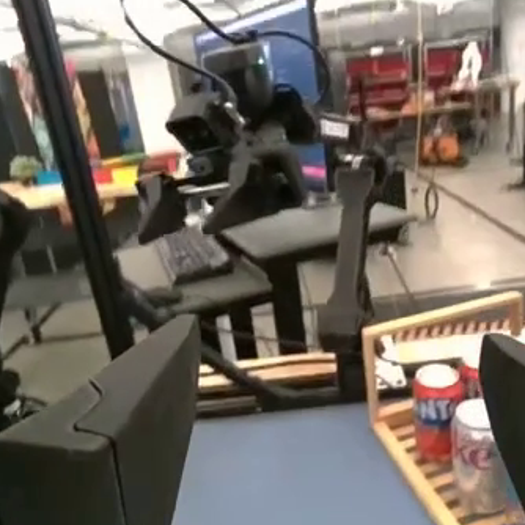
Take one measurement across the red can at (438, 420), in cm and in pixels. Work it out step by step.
True span ≈ 12.4 cm
Edges: (438, 365), (438, 459)
Span in the image = 459 − 365 = 94 px
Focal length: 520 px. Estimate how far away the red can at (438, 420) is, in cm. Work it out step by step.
Depth = focal length × true span / span in the image = 520 × 12.4 / 94 = 68.6 cm
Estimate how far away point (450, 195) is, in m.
5.347
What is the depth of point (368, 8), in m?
5.078
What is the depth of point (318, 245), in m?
1.227
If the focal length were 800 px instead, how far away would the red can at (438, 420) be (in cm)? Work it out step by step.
Depth = focal length × true span / span in the image = 800 × 12.4 / 94 = 105.5 cm
